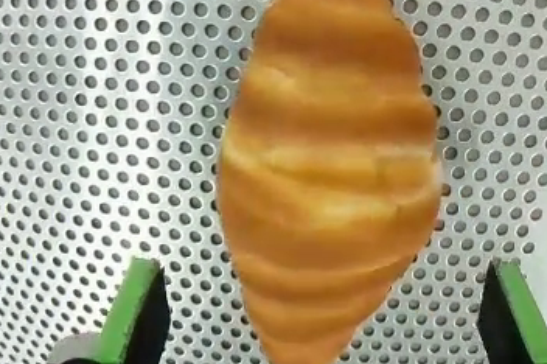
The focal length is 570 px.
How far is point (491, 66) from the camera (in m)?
0.186
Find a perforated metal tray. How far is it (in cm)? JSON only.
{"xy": [11, 42], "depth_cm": 19.0}
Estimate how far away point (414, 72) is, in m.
0.162
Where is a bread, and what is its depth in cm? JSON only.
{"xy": [330, 184], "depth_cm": 14.9}
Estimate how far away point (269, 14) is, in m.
0.161
